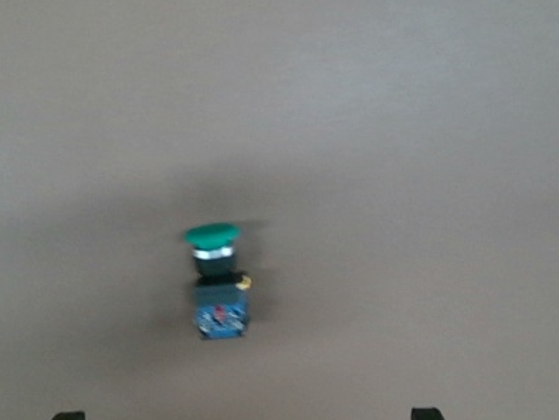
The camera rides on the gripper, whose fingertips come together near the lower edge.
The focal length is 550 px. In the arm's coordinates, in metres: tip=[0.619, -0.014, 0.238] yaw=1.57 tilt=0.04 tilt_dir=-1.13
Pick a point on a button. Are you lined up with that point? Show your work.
Button: pixel (213, 283)
Where the gripper would land: (280, 256)
Gap right in the picture ≈ -0.046 m
Gap up in the picture ≈ -0.014 m
Picture right, in the arm's axes = (cos(yaw), sin(yaw)) = (cos(1.57), sin(1.57)) = (0.001, 1.000)
Picture up, in the arm's axes = (-sin(yaw), cos(yaw)) = (-1.000, 0.001)
Move = gap right × picture right + gap up × picture up = -0.046 × (0.001, 1.000) + (-0.014) × (-1.000, 0.001) = (0.014, -0.046) m
Goal = tip + move = (0.619, -0.014) + (0.014, -0.046) = (0.633, -0.060) m
Distance to move = √(0.014² + (-0.046)²) = 0.048 m
Lined up (within 0.02 m)? 0.048 ≥ 0.02, so no
